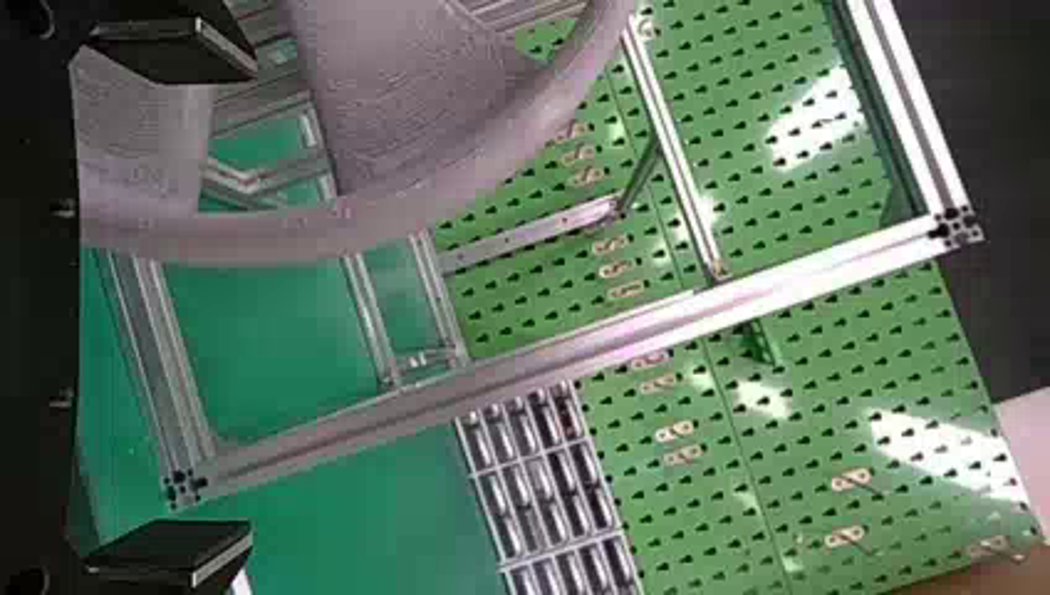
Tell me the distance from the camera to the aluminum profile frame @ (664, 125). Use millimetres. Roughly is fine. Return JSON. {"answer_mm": 658}
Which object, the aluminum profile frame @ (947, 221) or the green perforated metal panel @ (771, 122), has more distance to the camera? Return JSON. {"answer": "green perforated metal panel"}
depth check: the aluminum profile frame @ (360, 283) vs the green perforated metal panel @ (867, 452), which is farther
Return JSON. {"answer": "green perforated metal panel"}
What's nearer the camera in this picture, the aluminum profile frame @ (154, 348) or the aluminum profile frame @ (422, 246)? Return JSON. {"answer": "aluminum profile frame @ (154, 348)"}
